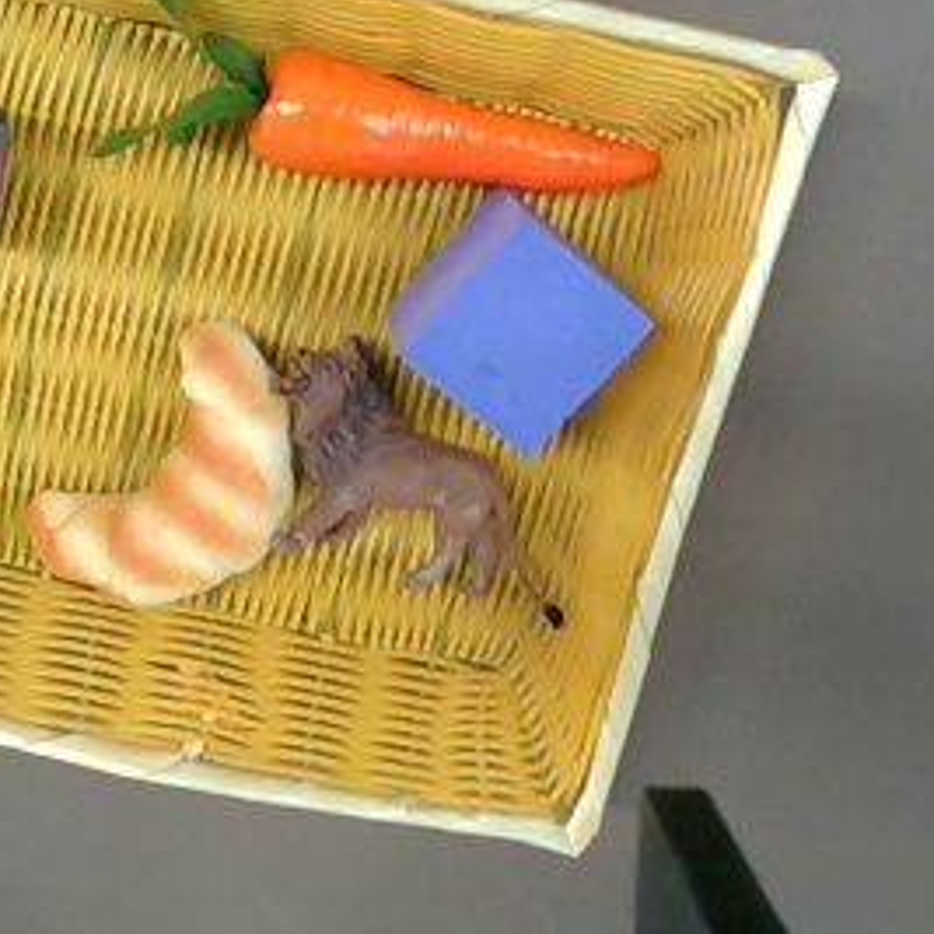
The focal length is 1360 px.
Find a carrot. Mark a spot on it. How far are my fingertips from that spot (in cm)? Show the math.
Where the fingertips would meet: pixel (255, 816), depth ≈ 16.4 cm
Carrot: pixel (330, 117), depth ≈ 45.4 cm
Forward = object depth - fingertip depth = 45.4 - 16.4 = 29.0 cm
Right of the fingertips ≈ 0.6 cm
Down from the fingertips ≈ -12.9 cm
Distance = √(forward² + right² + down²) = √(29.0² + 0.6² + (-12.9)²) = 31.7 cm
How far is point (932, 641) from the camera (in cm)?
53.2
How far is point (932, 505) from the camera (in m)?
0.519
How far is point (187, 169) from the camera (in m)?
0.493
